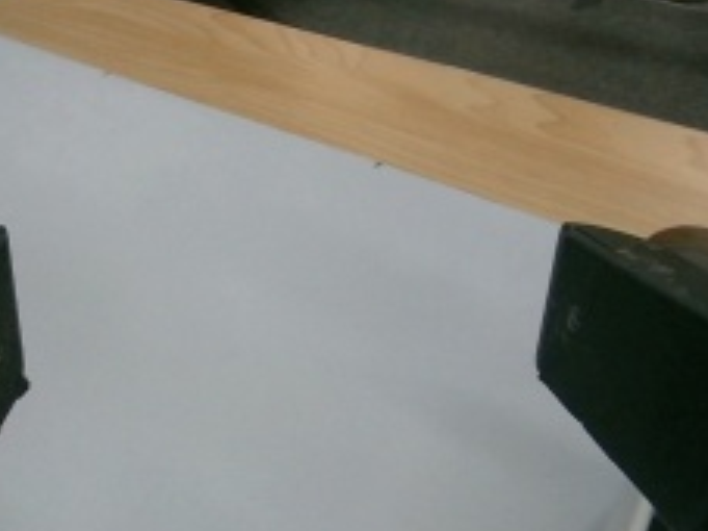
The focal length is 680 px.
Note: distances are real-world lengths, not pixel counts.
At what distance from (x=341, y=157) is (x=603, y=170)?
0.134 m

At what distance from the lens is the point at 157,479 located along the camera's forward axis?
274 mm

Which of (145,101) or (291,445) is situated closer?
(291,445)

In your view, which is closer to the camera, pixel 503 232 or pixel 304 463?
pixel 304 463

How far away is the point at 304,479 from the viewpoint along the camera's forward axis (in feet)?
0.889

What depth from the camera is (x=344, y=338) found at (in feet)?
1.008

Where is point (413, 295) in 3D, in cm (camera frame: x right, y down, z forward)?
(2.5, 1.4, 31.8)

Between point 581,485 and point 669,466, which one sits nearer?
point 669,466

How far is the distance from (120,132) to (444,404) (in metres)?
0.250

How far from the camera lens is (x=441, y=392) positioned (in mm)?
290

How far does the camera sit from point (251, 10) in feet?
4.796

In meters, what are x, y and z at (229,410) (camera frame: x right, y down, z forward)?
(-0.054, 0.063, 0.290)

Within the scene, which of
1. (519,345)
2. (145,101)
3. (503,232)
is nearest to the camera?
(519,345)

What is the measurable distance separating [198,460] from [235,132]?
0.633 ft

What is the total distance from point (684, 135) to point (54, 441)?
1.151ft

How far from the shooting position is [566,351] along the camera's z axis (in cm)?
9.9

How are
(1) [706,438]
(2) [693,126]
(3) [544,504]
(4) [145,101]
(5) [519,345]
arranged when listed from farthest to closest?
(2) [693,126] → (4) [145,101] → (5) [519,345] → (3) [544,504] → (1) [706,438]

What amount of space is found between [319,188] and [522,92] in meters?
0.140

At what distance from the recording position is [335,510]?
26.4 cm

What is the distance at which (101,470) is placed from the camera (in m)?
0.277

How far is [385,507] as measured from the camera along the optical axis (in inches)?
10.37

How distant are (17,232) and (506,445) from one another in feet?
0.904

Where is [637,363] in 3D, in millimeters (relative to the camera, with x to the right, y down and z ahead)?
(33, 12, 87)
